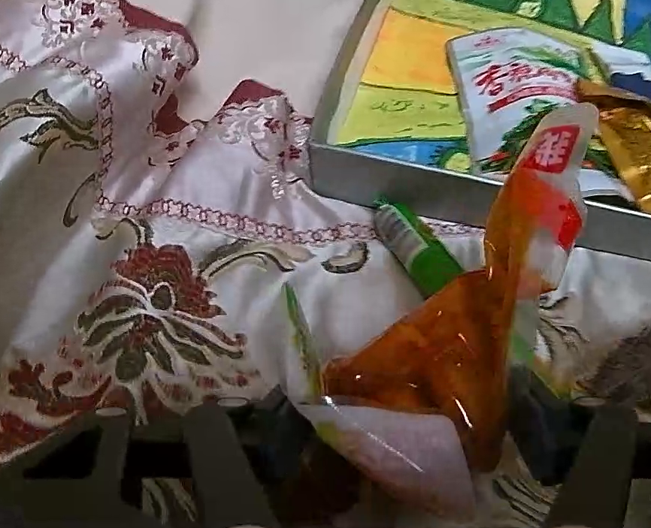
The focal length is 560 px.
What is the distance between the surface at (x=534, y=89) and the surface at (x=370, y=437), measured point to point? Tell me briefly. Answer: roughly 0.223 metres
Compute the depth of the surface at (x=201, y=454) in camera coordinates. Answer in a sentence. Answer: The depth is 0.082 metres.
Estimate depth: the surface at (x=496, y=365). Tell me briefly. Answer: Maybe 0.122 metres.
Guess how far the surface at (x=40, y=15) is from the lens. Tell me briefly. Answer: Approximately 0.236 metres.
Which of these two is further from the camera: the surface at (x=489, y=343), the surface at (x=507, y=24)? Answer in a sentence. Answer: That would be the surface at (x=507, y=24).
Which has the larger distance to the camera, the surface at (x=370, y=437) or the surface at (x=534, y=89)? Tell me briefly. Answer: The surface at (x=534, y=89), by depth.
